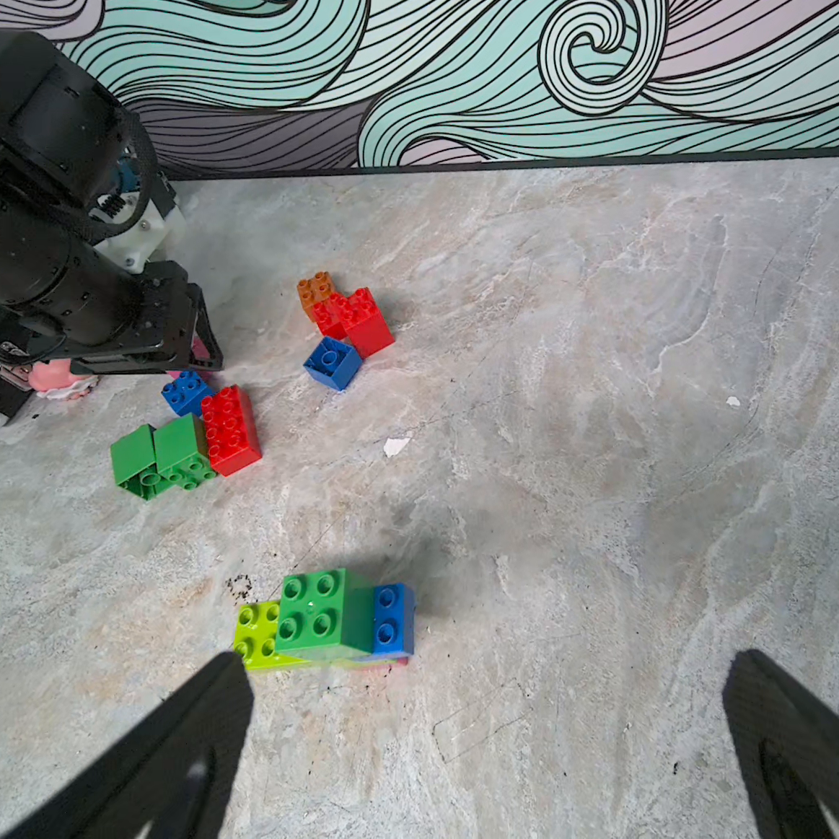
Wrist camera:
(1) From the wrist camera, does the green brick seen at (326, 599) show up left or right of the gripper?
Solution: Left
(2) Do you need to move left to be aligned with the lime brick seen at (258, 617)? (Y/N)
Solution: Y
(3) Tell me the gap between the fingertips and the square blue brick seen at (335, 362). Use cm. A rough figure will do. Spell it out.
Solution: Thirty-three centimetres
